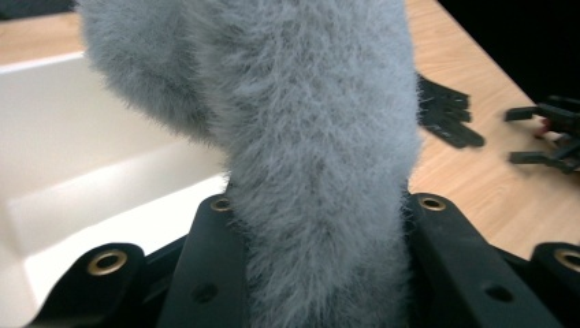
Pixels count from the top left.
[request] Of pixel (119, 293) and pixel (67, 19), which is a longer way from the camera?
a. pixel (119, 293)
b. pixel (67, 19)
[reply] b
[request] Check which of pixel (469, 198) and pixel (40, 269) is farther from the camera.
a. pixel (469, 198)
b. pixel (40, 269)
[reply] a
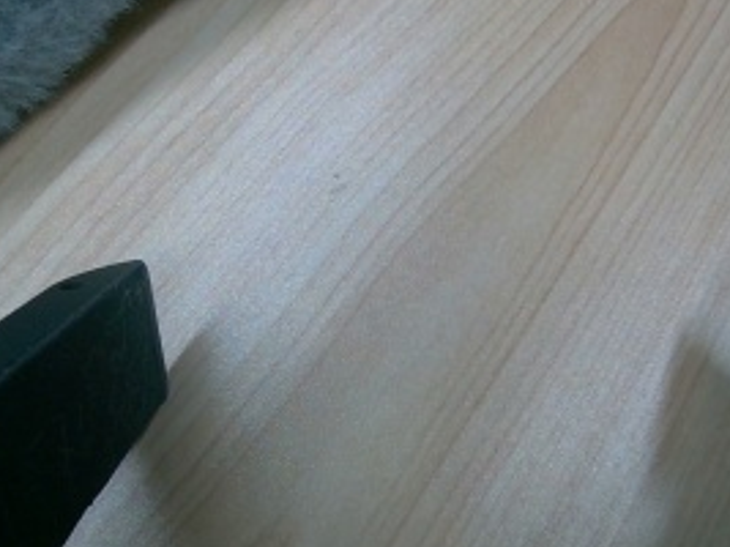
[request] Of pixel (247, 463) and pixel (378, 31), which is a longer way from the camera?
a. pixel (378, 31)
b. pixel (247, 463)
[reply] a
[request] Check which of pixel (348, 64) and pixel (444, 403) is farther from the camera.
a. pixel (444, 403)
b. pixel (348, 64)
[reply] b
